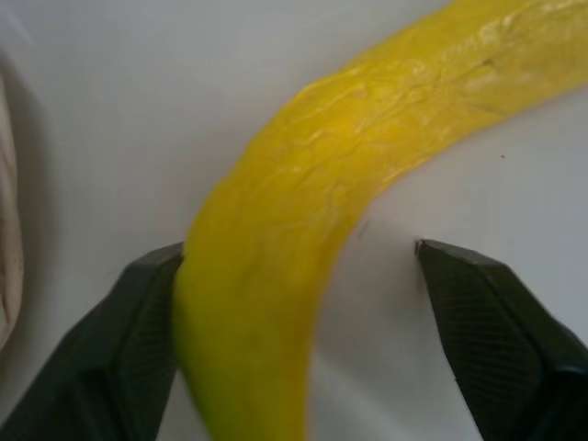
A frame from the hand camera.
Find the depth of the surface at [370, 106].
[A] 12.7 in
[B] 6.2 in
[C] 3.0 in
C

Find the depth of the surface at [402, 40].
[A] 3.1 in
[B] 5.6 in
A

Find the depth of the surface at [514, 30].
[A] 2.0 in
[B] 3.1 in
B

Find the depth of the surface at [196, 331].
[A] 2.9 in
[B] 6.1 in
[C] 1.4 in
A

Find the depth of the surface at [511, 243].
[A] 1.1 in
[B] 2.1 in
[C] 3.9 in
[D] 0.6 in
C

